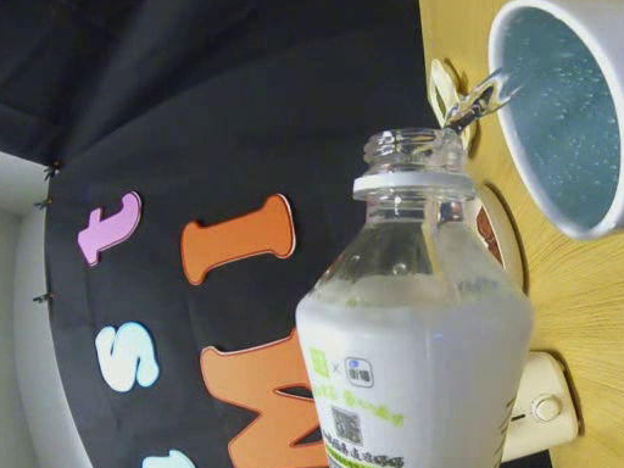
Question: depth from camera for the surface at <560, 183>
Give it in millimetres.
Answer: Roughly 92 millimetres

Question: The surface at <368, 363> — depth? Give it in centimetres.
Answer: Roughly 7.5 centimetres

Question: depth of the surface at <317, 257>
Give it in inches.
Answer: Roughly 30.4 inches

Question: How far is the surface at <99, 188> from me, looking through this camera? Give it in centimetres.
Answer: Roughly 113.3 centimetres

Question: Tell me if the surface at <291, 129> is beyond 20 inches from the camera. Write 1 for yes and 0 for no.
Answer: 1

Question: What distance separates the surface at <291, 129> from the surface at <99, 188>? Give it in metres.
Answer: Roughly 0.674 metres

